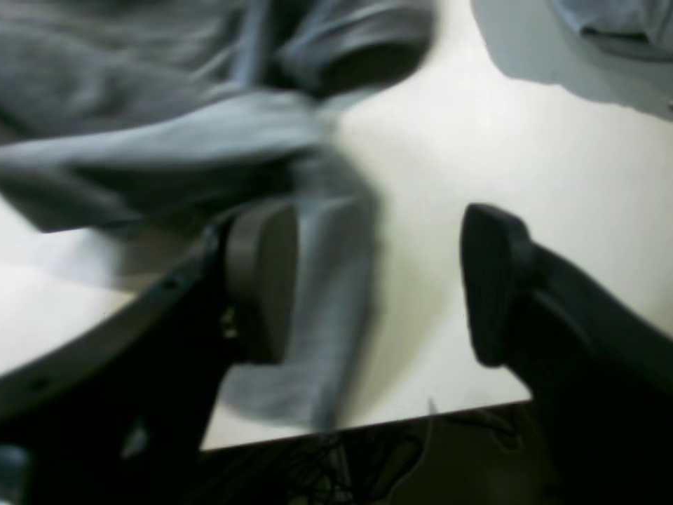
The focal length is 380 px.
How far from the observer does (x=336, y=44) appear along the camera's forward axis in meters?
0.25

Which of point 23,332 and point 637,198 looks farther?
point 23,332

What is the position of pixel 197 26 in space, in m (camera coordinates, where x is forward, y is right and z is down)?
(0.264, -0.091, -0.150)

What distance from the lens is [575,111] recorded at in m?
0.22

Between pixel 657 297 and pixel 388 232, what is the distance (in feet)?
0.51

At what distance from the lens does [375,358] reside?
0.758 ft

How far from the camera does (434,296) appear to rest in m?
0.23

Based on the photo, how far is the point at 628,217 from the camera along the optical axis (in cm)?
20.2

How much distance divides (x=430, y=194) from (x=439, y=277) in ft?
0.17

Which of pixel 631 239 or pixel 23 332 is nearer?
pixel 631 239

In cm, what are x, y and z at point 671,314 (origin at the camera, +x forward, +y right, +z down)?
(19.2, 18.3, 3.4)

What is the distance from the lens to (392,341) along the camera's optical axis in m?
0.23

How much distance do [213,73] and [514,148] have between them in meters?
0.20

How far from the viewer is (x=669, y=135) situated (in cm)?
20.1

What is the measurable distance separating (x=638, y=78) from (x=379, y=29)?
0.16 meters

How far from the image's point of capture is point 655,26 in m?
0.19

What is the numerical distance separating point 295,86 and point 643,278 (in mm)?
236

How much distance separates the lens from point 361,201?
0.24 metres

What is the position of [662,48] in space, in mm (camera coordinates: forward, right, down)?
(198, 185, -116)

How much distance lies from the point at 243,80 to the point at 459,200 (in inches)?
6.08
